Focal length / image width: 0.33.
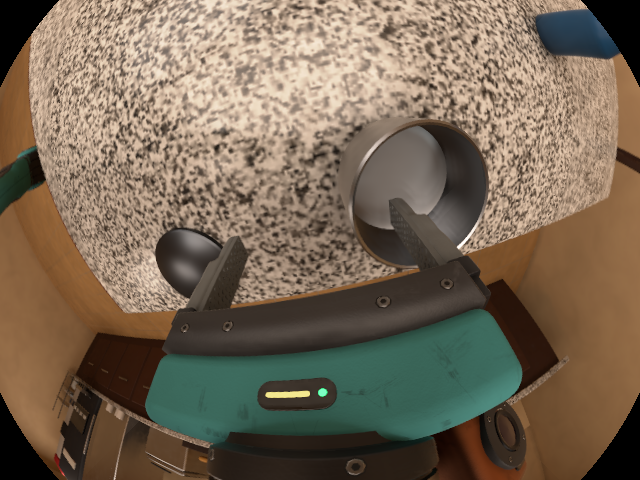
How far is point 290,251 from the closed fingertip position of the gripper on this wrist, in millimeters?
88

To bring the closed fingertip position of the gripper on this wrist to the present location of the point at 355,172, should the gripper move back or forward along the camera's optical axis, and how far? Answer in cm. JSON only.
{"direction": "back", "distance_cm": 2.9}

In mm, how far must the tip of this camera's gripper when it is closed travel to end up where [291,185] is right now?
64

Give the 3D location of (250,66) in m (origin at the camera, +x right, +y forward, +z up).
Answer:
(-0.059, 0.133, 0.147)

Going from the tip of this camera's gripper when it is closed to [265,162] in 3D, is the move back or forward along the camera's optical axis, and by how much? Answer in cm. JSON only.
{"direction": "forward", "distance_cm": 2.9}

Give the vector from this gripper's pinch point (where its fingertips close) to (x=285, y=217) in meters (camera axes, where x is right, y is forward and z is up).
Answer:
(-0.030, 0.059, 0.015)

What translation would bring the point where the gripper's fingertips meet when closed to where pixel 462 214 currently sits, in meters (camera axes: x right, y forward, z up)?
(0.132, 0.009, 0.015)

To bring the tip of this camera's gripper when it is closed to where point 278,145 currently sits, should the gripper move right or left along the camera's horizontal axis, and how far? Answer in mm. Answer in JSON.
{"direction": "left", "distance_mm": 32}

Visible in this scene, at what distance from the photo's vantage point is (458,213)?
0.166m

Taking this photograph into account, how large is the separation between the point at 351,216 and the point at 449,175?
0.125 meters

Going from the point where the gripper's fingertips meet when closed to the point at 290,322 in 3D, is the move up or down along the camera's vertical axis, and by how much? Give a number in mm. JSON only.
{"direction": "down", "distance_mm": 32}

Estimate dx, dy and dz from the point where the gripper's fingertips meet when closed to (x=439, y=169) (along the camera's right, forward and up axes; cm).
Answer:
(12.3, 3.0, 6.2)

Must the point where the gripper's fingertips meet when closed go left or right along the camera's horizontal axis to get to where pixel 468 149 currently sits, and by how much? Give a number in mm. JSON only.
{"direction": "right", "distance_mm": 114}

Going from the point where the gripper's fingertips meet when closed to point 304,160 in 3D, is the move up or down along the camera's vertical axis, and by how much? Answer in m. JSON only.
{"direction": "up", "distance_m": 0.063}

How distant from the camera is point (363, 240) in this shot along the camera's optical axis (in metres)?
0.151

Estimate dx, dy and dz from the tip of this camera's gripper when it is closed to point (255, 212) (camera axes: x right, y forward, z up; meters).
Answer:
(-0.061, 0.055, 0.020)

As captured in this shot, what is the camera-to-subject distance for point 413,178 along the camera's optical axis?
189mm

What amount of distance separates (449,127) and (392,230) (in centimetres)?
12.4

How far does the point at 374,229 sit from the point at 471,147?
0.119 m

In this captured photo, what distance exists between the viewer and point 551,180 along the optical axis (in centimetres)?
18.3
